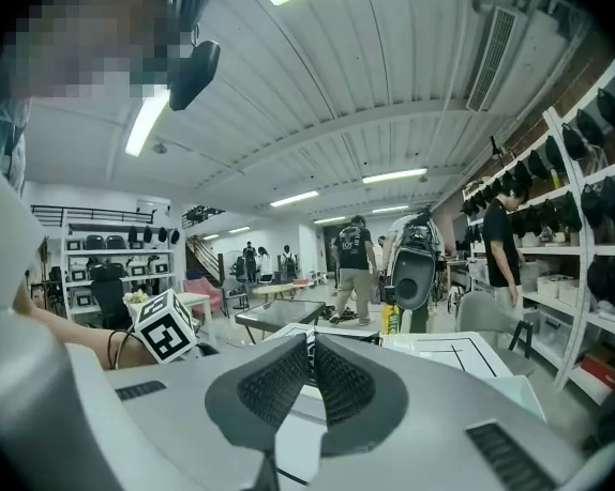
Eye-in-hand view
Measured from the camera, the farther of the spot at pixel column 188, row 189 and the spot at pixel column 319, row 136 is the spot at pixel column 188, row 189.
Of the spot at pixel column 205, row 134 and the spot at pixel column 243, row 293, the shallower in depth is the spot at pixel column 205, row 134.
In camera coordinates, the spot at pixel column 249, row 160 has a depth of 8.3 feet.
